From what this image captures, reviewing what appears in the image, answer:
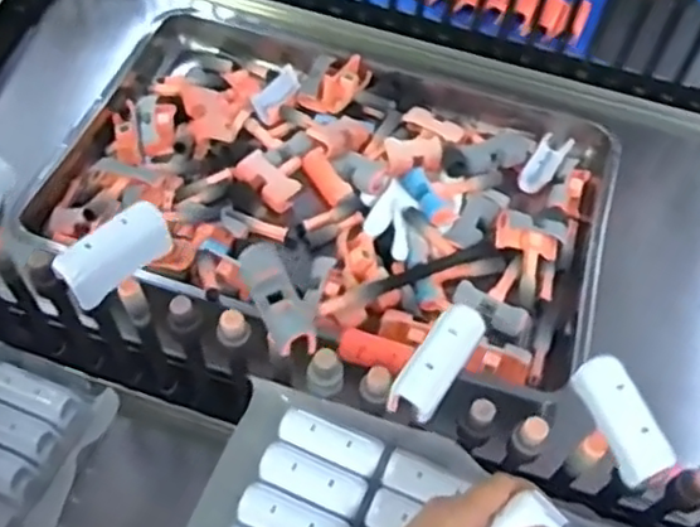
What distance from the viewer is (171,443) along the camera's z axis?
693mm

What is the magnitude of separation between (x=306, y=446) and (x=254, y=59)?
60.1cm

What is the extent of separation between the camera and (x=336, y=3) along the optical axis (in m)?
1.067

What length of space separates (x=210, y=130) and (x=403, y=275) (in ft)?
0.959

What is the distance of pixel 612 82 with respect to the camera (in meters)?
1.027

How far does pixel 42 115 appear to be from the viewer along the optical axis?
1129mm

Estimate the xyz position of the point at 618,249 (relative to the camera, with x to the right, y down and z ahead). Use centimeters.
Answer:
(32.7, -1.8, 93.4)

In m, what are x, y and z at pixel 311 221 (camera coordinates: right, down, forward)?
(-0.042, -0.046, 0.843)

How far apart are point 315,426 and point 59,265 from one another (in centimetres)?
20.6

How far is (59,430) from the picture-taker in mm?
627

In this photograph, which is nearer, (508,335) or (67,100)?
(508,335)

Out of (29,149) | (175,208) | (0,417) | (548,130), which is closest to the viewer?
(0,417)

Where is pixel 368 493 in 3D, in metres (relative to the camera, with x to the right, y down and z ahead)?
(0.013, 0.161, 0.541)

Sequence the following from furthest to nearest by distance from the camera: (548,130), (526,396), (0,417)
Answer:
(548,130)
(526,396)
(0,417)

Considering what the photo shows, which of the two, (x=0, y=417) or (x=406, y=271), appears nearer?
(x=0, y=417)

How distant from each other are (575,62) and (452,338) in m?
0.652

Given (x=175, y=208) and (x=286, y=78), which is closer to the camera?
(x=175, y=208)

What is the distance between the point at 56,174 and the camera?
83.0cm

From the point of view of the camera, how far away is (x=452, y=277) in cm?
81.4

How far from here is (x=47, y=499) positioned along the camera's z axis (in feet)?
1.975

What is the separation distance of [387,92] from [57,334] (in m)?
0.484

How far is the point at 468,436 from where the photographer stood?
53.8 centimetres

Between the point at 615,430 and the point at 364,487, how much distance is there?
0.580ft
